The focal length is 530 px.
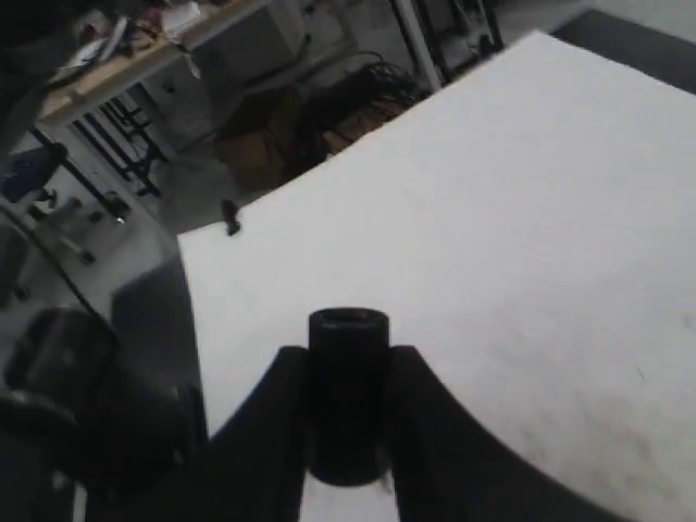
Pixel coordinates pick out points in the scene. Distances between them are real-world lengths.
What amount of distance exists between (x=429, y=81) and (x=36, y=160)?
5.647 feet

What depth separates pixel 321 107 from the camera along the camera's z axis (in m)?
2.15

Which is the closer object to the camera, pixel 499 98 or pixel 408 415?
pixel 408 415

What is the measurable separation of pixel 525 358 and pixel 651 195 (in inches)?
7.56

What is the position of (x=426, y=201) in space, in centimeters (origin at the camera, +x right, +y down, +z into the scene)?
(8.9, -3.8, 60.4)

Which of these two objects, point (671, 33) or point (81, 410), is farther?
point (671, 33)

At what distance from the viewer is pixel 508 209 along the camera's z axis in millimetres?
540

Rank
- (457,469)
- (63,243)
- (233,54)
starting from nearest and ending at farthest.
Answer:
(457,469)
(63,243)
(233,54)

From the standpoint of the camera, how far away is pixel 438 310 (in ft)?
1.62

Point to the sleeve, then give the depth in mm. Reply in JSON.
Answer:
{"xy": [349, 401], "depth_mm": 106}

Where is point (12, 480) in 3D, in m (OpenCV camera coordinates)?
(-0.327, 0.238, 0.520)

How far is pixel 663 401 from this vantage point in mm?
360

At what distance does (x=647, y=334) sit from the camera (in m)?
0.40

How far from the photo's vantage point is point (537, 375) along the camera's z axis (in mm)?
410

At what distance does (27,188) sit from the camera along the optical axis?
2.30 metres

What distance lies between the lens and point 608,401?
14.78 inches

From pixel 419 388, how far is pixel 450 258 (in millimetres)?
444

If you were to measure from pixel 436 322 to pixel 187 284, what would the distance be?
36.7cm
